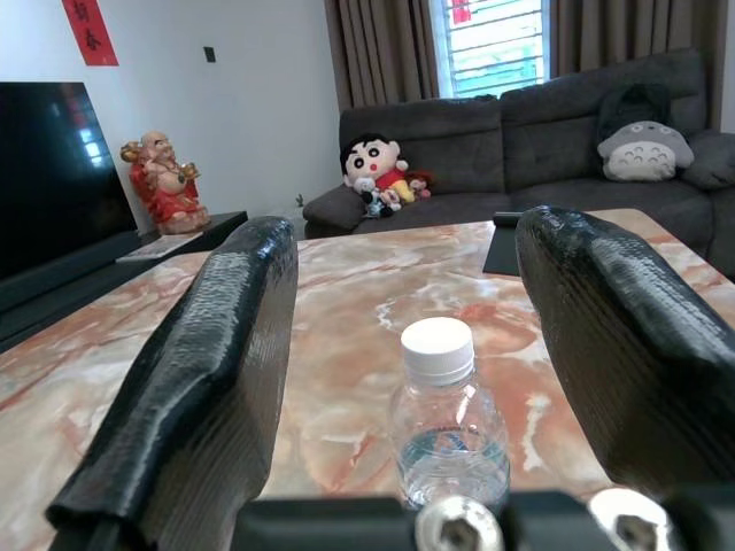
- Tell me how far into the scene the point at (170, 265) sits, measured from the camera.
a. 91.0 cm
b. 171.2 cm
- a
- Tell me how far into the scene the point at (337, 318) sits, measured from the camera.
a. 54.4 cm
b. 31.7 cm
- a
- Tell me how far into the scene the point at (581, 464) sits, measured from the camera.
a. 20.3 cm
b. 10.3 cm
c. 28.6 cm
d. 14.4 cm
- c
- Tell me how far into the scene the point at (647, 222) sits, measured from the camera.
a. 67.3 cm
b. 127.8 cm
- a
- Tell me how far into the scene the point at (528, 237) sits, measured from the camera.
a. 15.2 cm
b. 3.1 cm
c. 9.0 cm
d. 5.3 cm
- c
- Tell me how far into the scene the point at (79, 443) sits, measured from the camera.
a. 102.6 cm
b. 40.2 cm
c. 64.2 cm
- b
